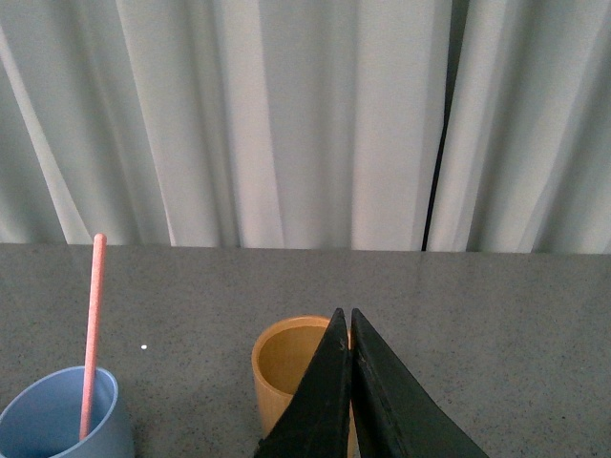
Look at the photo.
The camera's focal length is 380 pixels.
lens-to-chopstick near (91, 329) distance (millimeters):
271
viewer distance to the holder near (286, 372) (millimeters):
307
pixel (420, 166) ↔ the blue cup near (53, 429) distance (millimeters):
516
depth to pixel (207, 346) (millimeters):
454
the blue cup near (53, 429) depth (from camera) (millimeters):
291
